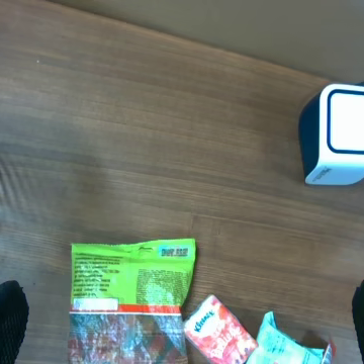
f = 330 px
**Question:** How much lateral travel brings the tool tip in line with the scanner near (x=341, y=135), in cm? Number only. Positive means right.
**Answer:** 20

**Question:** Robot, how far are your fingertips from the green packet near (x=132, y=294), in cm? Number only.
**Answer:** 28

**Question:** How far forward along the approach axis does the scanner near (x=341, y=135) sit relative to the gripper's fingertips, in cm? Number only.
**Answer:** 34

